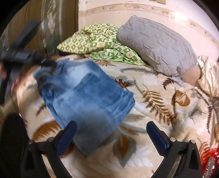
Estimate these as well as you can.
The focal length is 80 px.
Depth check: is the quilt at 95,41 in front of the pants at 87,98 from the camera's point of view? nope
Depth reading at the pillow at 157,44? 36.3 centimeters
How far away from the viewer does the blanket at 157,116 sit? 21.9 centimeters
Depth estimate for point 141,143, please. 16.4 centimeters
